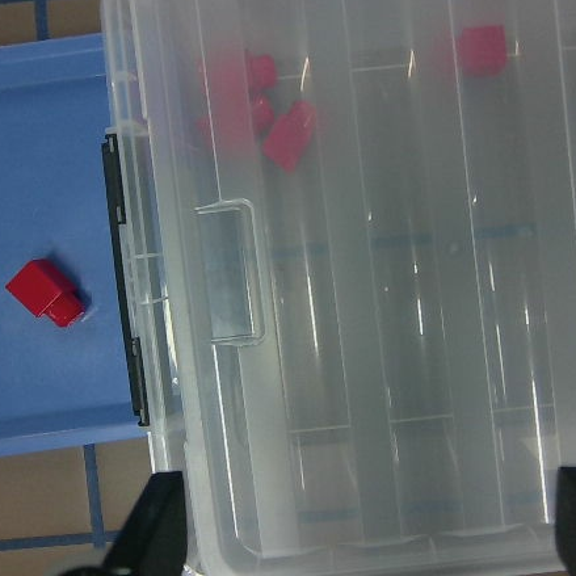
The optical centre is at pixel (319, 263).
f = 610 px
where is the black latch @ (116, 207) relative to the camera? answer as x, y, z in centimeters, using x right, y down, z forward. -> (-11.4, -3.1, 34.1)
